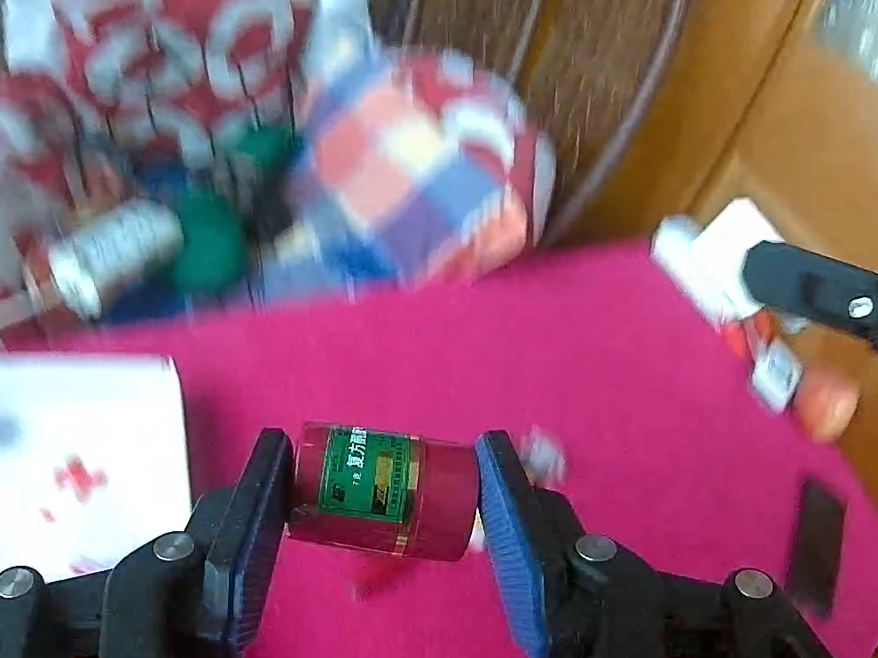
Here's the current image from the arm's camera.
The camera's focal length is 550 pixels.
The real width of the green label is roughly 0.019 metres.
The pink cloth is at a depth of 0.510 metres.
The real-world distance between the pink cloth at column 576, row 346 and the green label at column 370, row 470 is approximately 0.446 metres.
